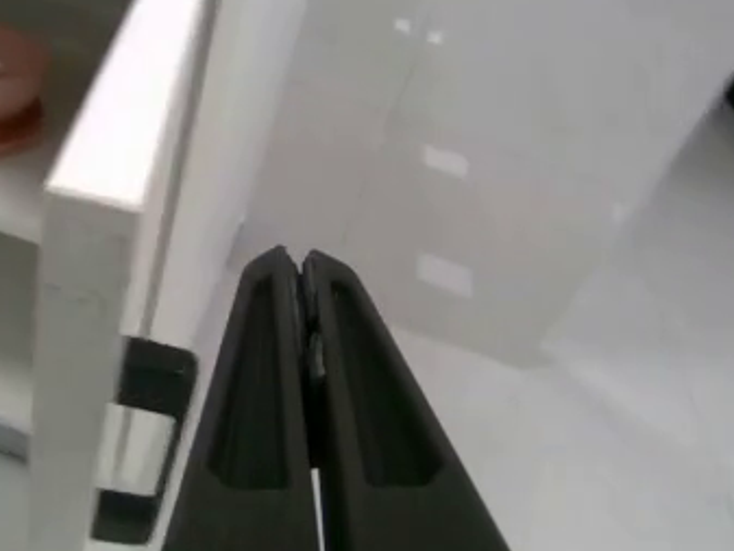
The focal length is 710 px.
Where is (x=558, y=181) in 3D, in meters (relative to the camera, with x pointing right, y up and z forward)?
(0.289, 0.143, 1.166)

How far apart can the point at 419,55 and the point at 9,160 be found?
0.608m

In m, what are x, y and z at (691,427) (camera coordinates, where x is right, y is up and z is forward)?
(0.542, -0.261, 1.306)

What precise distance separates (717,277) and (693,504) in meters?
0.639

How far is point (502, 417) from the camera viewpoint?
1.190m

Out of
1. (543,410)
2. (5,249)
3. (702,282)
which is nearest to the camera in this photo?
(5,249)

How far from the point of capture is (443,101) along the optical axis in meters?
1.091

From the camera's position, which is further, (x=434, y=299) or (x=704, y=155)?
(x=704, y=155)

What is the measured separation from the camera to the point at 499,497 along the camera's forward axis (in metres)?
1.072

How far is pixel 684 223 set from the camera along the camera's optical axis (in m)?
1.793

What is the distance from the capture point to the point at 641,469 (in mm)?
1204

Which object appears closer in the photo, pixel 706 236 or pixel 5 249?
pixel 5 249

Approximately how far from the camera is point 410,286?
1317 millimetres

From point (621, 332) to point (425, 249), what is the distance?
0.438m

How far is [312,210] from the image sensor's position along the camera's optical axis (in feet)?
4.019

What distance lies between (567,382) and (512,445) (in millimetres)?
197

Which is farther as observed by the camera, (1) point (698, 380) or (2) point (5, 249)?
(1) point (698, 380)

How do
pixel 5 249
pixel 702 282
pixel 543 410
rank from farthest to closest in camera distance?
pixel 702 282 → pixel 543 410 → pixel 5 249

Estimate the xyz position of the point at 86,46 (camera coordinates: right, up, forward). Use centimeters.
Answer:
(-34.9, 28.6, 85.0)

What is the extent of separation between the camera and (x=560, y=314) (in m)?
1.308

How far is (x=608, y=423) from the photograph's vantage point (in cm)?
125.3

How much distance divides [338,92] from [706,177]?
127.9 cm

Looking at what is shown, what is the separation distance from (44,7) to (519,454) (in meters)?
0.945
